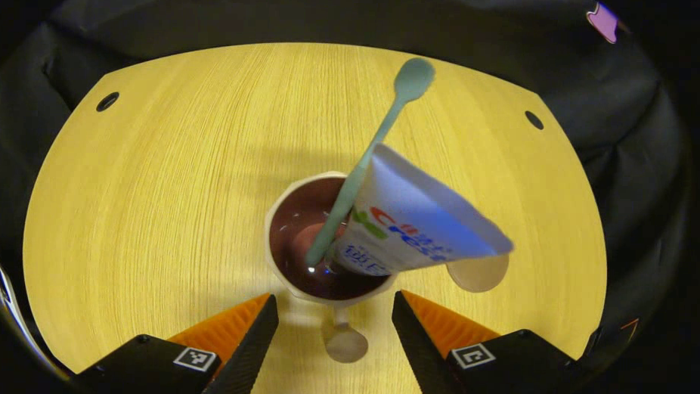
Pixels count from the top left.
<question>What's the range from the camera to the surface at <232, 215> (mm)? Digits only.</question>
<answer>204</answer>
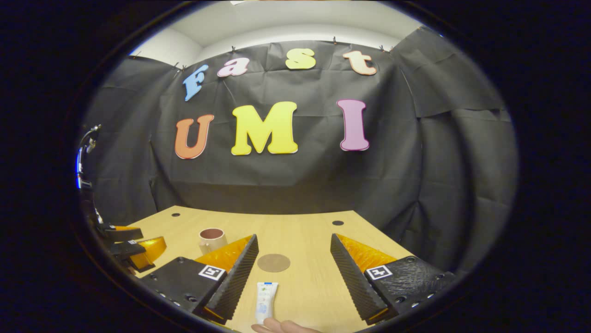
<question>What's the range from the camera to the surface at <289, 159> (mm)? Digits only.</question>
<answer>718</answer>
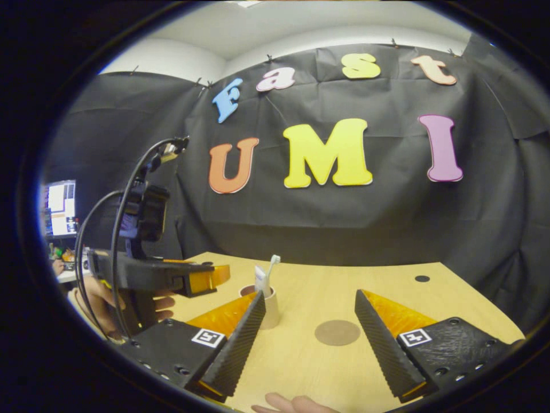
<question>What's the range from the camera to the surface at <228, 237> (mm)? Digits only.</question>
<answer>863</answer>
